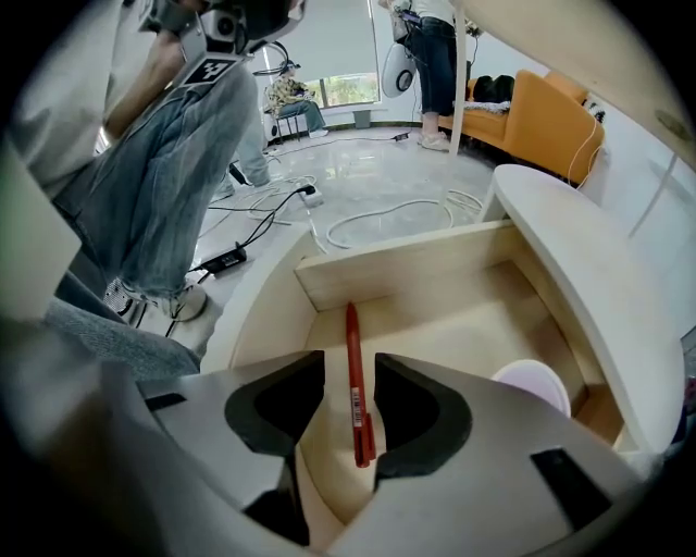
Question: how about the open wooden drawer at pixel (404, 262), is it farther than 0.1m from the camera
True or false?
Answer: True.

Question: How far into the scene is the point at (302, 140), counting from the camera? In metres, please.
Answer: About 1.860m.

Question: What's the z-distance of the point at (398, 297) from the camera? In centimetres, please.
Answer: About 17.4cm.

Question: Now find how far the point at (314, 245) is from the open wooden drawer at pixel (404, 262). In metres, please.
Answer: About 0.078m.

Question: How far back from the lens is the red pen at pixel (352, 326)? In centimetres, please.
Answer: About 15.4cm.

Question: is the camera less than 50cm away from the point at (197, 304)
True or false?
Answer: True.

